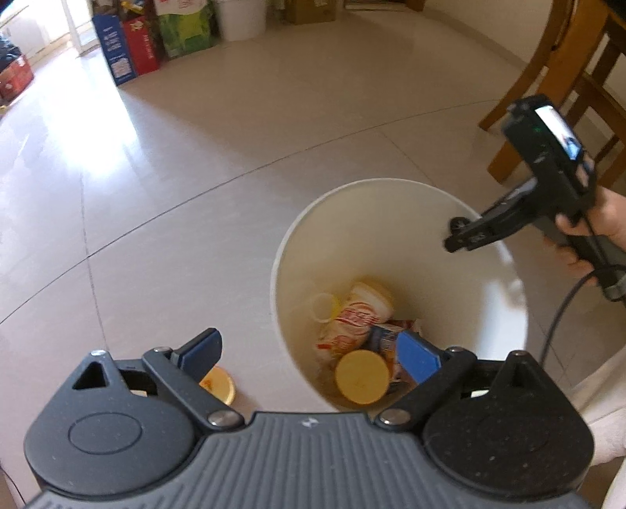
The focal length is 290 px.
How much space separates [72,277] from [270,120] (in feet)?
2.11

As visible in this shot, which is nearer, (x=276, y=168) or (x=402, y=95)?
(x=276, y=168)

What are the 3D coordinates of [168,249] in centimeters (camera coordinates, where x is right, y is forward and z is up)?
(-29.1, 53.5, 3.1)

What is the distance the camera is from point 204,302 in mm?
491

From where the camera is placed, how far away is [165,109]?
2.435 feet

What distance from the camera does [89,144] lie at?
2.229 feet

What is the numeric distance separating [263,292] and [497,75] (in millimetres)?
1616

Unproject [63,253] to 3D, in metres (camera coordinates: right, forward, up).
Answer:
(-0.612, 0.517, 0.028)

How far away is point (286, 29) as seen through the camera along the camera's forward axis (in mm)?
1052

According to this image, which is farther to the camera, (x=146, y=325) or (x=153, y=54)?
(x=153, y=54)

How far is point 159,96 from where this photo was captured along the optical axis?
77.7cm

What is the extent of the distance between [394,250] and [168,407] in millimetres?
357

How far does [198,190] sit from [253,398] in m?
0.45

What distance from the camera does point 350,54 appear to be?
94.0 centimetres

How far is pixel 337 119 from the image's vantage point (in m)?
0.73

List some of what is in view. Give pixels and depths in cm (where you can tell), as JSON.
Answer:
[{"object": "orange half peel", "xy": [362, 377]}, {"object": "white bin", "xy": [505, 251]}, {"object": "milk-tea cup", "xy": [360, 309], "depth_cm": 41.9}]

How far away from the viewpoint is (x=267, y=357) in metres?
0.45

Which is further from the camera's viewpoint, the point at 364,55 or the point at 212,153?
the point at 364,55
